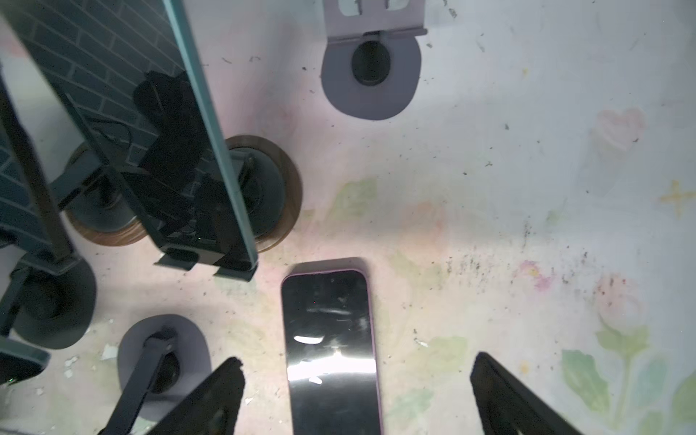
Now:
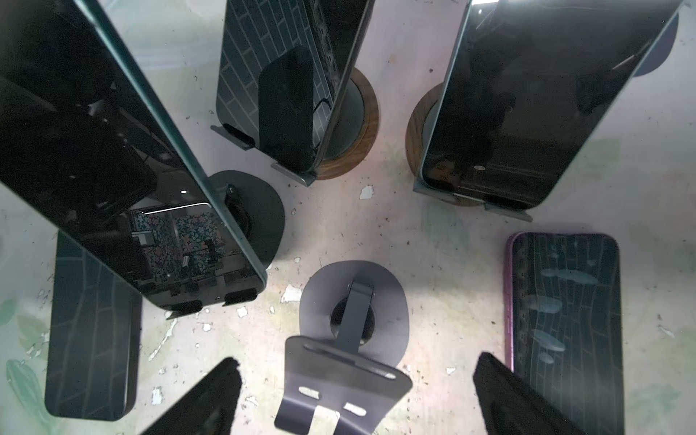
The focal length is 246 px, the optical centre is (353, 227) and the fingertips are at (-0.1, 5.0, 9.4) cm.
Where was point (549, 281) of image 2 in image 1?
[313, 316]
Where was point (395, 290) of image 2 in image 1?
[196, 337]
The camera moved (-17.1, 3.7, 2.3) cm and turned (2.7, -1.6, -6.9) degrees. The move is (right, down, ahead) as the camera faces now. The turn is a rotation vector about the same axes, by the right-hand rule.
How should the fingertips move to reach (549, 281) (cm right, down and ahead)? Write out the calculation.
Same point in image 1: (313, 316)
Lens distortion: small
With the camera's turn undone = (313, 316) rotated by (-2.7, 1.6, 6.9) degrees = (308, 324)
Disparity in x = 308 - 549 = -241 px
Pixels from centre = 308 - 353 = -45 px
Depth = (focal length · move right - pixels from centre · move ahead) / disparity = (246 · (-17.1) - (-45) · 2.3) / (-241) = (-4206.6 - (-103.5)) / (-241) = -4103.1 / (-241) = 17.0 cm
Right of the camera ≈ 13.5 cm
Down from the camera ≈ 3.5 cm
Offset = (right, down, depth) - fingertips = (13.5, 3.5, 17.0) - (-0.1, 5.0, 9.4) = (13.6, -1.5, 7.6) cm
Between the fingers? no
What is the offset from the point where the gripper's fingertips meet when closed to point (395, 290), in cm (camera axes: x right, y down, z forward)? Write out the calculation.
Same point in image 1: (196, 337)
Lens distortion: small
With the camera's turn undone = (196, 337) rotated by (-2.7, 1.6, 6.9) degrees = (190, 330)
Disparity in x = 190 - 395 = -205 px
Pixels from centre = 190 - 353 = -163 px
Depth = (focal length · move right - pixels from centre · move ahead) / disparity = (246 · (-17.1) - (-163) · 2.3) / (-205) = (-4206.6 - (-374.9)) / (-205) = -3831.7 / (-205) = 18.7 cm
Right of the camera ≈ 3.1 cm
Down from the camera ≈ 4.5 cm
Offset = (right, down, depth) - fingertips = (3.1, 4.5, 18.7) - (-0.1, 5.0, 9.4) = (3.2, -0.5, 9.3) cm
Between the fingers? no
